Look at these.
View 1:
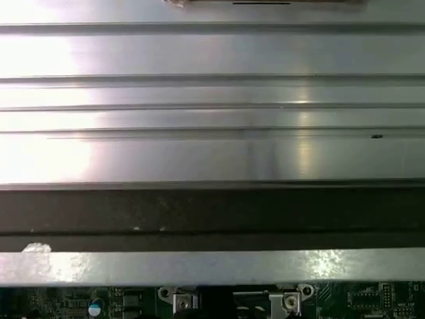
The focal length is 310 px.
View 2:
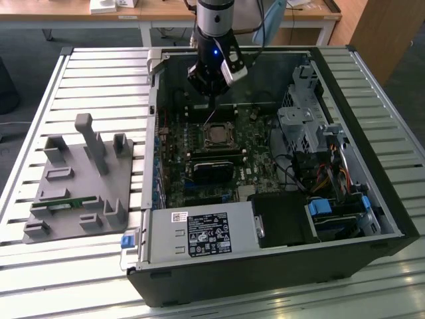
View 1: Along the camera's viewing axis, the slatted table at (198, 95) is 9.4 inches out.
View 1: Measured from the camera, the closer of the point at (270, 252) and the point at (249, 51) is the point at (270, 252).
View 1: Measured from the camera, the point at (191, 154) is 9.4 inches away.
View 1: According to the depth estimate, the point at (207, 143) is 9.5 inches from the camera.
